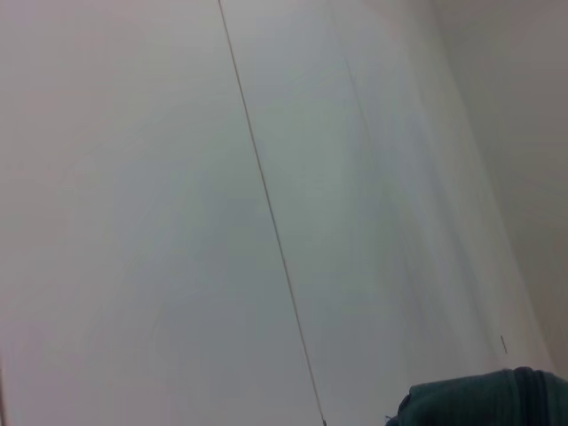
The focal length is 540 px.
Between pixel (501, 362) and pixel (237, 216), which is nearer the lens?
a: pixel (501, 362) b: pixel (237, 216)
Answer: b
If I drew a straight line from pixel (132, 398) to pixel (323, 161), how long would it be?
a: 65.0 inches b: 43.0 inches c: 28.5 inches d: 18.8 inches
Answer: d
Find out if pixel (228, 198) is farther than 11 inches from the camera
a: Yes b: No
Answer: a
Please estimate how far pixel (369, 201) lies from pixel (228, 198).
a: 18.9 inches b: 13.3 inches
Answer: b
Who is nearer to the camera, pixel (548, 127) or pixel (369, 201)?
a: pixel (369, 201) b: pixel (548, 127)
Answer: a
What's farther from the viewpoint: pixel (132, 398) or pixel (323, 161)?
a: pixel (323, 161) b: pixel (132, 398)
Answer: a
